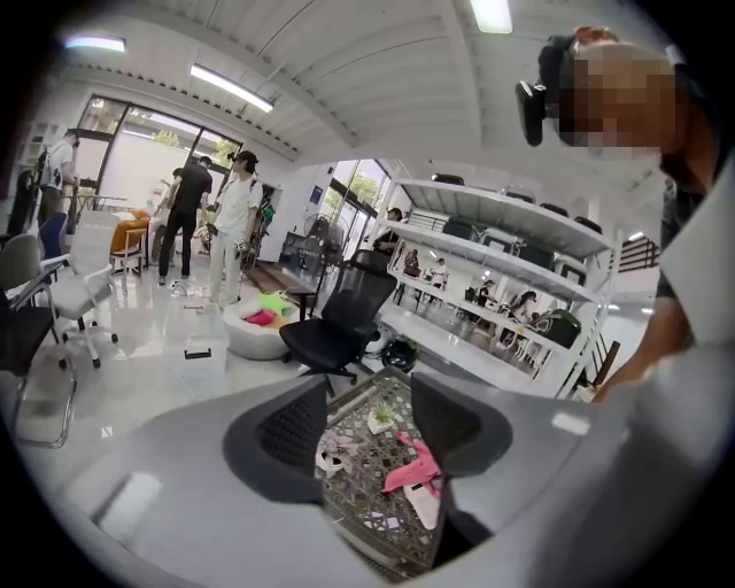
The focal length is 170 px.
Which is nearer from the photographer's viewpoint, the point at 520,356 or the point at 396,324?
the point at 396,324

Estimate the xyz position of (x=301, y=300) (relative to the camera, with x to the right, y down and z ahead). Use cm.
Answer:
(-51.6, 6.4, 123.0)

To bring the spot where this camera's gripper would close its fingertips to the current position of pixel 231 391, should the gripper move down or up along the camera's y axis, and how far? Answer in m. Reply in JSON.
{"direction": "down", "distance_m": 0.606}

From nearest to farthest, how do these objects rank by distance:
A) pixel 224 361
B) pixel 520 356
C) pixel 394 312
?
pixel 224 361
pixel 394 312
pixel 520 356

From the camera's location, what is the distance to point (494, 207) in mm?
1157

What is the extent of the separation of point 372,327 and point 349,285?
1.626 feet

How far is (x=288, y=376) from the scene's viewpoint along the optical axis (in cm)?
123.3

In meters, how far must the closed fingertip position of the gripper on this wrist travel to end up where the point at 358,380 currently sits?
1.564

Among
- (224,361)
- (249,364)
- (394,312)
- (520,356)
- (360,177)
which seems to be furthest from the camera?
(360,177)

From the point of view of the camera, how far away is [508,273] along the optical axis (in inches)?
57.87

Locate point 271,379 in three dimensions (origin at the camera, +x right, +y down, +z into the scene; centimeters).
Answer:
(-75.5, 67.0, 112.6)

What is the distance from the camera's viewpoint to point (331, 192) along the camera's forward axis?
4727 millimetres

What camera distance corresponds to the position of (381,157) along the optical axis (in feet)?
7.225

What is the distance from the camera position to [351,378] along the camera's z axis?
1474mm

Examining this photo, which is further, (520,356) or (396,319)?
(520,356)

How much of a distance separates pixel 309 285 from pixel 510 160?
3527mm

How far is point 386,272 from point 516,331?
3.320 feet

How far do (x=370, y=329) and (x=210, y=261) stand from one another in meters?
1.844

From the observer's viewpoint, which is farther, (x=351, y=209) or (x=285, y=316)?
(x=351, y=209)

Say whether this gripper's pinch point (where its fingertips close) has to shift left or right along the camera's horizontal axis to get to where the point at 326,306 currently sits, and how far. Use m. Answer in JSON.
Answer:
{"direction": "left", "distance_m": 0.381}

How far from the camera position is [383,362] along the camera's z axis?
1.562m

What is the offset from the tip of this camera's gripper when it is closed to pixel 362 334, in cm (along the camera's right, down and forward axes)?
(-5.3, 17.6, 79.3)

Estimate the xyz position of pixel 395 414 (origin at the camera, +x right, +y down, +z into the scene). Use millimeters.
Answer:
(82, 405, 498)

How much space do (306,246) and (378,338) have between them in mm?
2401

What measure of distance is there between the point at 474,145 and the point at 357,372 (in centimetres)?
279.4

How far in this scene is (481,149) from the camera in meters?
1.421

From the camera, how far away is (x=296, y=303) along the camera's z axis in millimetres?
2272
